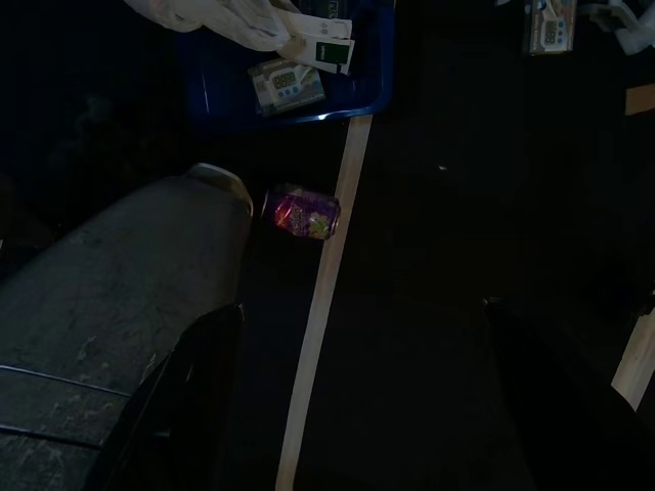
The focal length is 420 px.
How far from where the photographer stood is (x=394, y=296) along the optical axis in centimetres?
57.8

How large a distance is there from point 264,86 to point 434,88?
21.1 cm

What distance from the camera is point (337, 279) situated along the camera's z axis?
562 millimetres

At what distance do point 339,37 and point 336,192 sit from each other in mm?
184

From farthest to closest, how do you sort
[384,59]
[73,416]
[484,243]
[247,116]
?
[484,243]
[247,116]
[384,59]
[73,416]

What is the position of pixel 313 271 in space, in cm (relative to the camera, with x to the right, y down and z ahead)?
(-2.1, 4.2, 55.5)

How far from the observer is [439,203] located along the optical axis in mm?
554

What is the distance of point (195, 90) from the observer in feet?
1.56

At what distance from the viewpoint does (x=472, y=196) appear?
558mm

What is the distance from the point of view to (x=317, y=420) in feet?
2.02

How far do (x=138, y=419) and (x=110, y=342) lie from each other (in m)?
0.04

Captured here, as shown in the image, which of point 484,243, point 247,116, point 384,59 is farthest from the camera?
point 484,243

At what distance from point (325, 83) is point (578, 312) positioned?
1.640 ft

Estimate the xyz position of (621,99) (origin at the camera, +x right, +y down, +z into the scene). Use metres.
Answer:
(0.391, -0.187, 0.553)

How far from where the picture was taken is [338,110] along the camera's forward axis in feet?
1.50

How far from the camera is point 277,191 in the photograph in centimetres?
49.0

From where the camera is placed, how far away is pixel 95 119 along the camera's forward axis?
1.513ft

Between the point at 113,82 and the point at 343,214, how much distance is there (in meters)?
0.31

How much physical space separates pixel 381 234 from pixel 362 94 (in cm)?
18.1

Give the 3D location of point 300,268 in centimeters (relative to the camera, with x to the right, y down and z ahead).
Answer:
(-3.8, 3.8, 55.2)

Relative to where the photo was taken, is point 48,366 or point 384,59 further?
point 384,59

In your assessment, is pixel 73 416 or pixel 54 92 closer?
pixel 73 416
